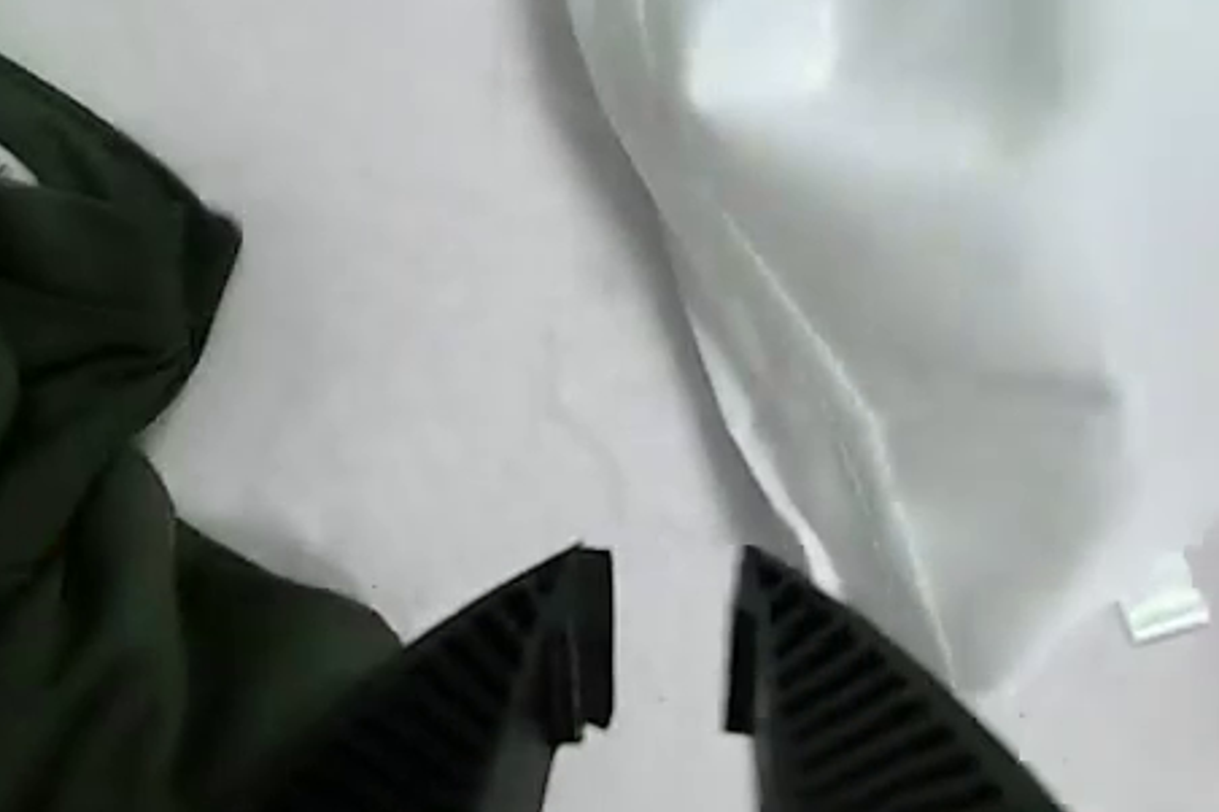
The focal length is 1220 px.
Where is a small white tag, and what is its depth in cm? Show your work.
Pixel: (1169, 605)
Edge pixels: (1122, 619), (1196, 585)
Span in the image = √((1196 - 1122)² + (619 - 585)²) = 81 px
Physical span ≈ 1.4 cm
Depth = focal length · physical span / span in the image = 1220 · 1.4 / 81 = 21.1 cm
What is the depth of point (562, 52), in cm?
19.8
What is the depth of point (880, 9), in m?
0.193
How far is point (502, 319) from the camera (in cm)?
21.2
